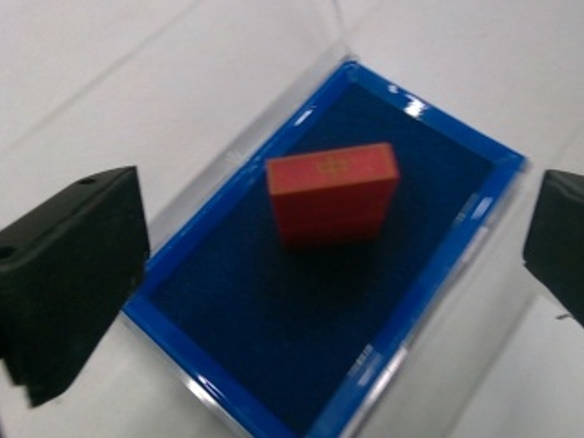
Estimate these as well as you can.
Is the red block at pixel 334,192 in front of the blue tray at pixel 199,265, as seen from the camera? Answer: yes
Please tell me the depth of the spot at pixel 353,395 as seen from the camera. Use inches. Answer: 5 inches
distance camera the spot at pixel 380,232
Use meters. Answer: 0.14 meters
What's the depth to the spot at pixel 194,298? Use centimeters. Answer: 13 centimeters
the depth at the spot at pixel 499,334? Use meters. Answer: 0.13 meters
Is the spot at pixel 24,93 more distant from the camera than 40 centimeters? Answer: no
